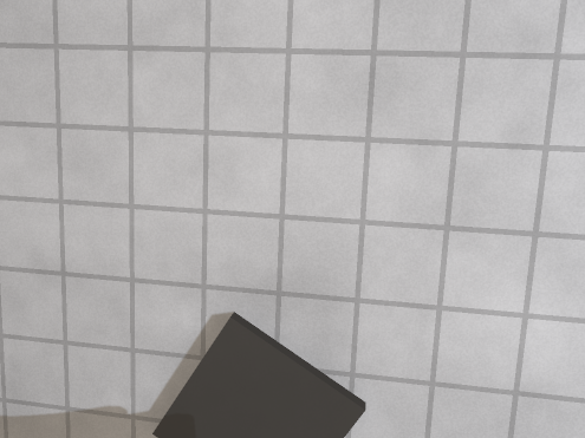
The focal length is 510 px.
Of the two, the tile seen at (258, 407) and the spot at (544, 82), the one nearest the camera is the spot at (544, 82).
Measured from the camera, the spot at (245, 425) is 20.2 centimetres away.
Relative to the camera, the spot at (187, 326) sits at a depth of 20.5 centimetres.
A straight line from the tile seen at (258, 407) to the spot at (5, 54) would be 16.8 centimetres long.
